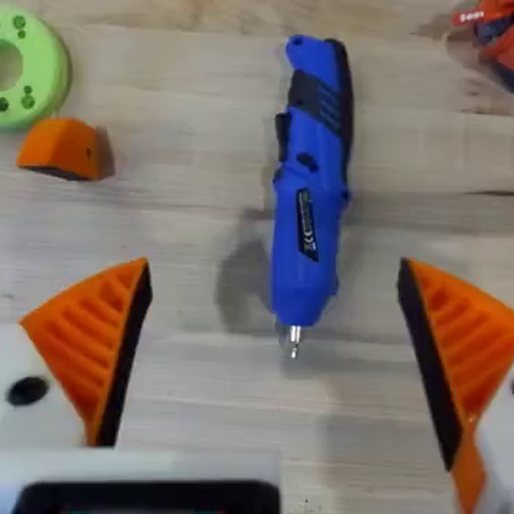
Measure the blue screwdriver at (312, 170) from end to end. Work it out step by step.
True size ≈ 19.9 cm
Endpoints: (305, 326), (318, 38)
Size in pixels = √((318 − 305)² + (326 − 38)²) = 288 px
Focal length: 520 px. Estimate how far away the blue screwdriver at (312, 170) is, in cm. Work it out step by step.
Distance = focal length × true size / size in pixels = 520 × 19.9 / 288 = 35.9 cm
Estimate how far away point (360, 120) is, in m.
0.394
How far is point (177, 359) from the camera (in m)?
0.403
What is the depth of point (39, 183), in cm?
39.8
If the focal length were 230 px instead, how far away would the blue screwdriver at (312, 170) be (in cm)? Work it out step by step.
Distance = focal length × true size / size in pixels = 230 × 19.9 / 288 = 15.9 cm
